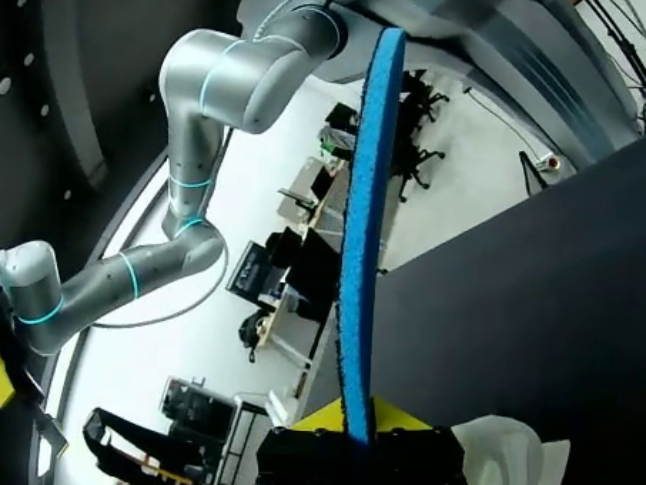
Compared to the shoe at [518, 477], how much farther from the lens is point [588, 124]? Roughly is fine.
about 289 millimetres
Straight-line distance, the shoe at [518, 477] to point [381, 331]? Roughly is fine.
about 488 millimetres
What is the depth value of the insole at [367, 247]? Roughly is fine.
about 69 millimetres
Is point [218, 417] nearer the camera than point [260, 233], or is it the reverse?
point [218, 417]
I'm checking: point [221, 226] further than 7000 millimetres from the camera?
no
